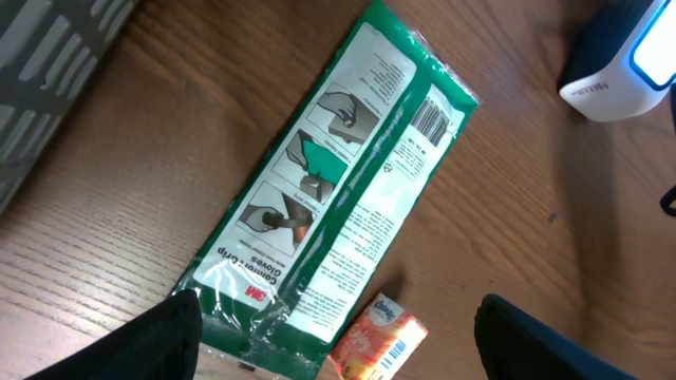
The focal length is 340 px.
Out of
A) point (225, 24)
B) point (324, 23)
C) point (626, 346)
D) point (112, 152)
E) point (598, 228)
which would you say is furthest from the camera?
point (626, 346)

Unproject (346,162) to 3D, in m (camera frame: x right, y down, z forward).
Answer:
(0.005, -0.023, 0.280)

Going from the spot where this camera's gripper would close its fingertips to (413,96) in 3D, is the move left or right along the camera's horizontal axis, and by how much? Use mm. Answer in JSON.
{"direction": "right", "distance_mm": 64}

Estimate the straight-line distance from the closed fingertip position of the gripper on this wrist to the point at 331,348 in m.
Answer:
0.23

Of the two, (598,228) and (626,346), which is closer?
(598,228)

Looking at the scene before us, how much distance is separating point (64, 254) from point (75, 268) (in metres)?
0.01

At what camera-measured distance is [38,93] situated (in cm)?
13.4

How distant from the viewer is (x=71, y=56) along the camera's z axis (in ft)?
0.48

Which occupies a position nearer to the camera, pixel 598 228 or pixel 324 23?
pixel 324 23

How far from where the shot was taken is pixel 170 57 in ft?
0.78

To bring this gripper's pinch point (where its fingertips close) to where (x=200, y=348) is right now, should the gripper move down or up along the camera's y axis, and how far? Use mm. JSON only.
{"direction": "down", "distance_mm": 86}

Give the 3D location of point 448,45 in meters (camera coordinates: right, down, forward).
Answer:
(0.102, -0.138, 0.325)

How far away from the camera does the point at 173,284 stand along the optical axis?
0.25 meters

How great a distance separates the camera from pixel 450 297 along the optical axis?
13.74 inches

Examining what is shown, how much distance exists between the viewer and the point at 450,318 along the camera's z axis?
0.35 meters

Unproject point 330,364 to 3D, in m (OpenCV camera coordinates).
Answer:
(-0.009, 0.154, 0.302)

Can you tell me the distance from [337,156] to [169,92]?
5.12 inches

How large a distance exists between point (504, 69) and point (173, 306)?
1.233 feet

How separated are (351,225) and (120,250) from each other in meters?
0.17

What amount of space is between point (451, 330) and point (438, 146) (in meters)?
0.19

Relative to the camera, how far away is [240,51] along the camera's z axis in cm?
25.4

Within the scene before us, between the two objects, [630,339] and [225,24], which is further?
[630,339]

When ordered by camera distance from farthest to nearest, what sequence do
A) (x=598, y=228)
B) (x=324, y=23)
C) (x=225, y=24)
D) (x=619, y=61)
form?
(x=598, y=228), (x=619, y=61), (x=324, y=23), (x=225, y=24)

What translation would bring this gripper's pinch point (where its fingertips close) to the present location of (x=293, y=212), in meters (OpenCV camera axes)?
(-0.036, -0.016, 0.170)

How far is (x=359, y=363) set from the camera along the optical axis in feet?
0.88

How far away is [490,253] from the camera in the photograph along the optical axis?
366 mm

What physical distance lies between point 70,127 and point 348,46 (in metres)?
0.20
